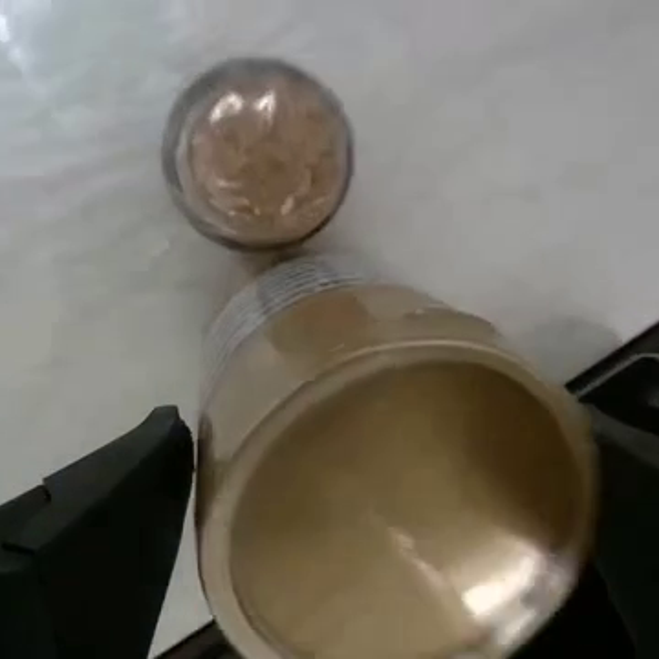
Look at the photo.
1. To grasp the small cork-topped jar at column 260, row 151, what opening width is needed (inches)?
1.5in.
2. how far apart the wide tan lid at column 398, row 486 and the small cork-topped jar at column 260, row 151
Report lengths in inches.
2.5in.
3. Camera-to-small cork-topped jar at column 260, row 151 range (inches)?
4.3in.
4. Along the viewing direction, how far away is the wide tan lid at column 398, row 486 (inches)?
3.6in.
